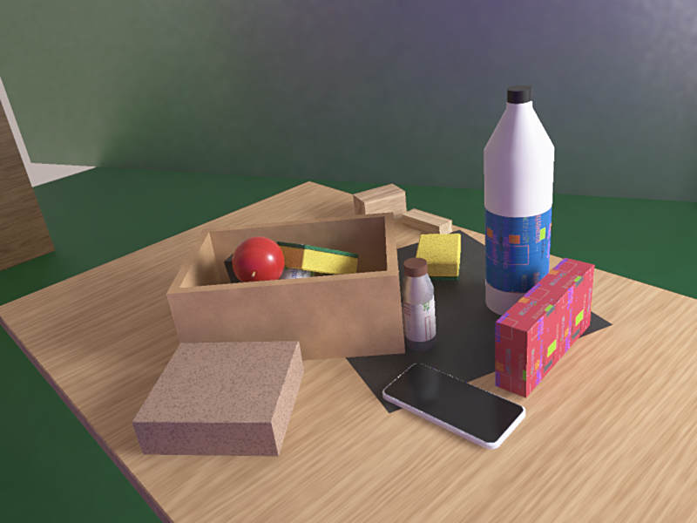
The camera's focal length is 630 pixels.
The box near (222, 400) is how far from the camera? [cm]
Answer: 72.1
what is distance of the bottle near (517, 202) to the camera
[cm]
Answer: 81.0
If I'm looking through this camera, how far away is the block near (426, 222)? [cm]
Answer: 115.1
